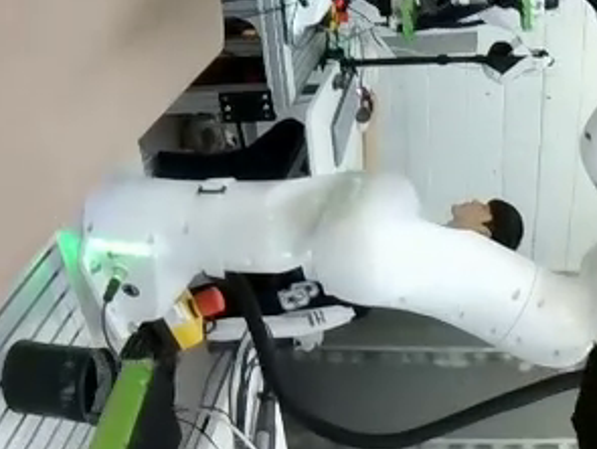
**Question:** Between pixel 262,219 and pixel 535,128, which is at greater depth?
**Answer:** pixel 535,128

**Question:** Between pixel 197,39 and pixel 490,375, which is at greater depth?
**Answer:** pixel 490,375

**Question:** Between pixel 197,320 and pixel 270,81, which is at greater depth?
**Answer:** pixel 270,81

**Question:** Checking: how far is pixel 399,124 from my camera right now (m)?
**Answer:** ~3.74 m

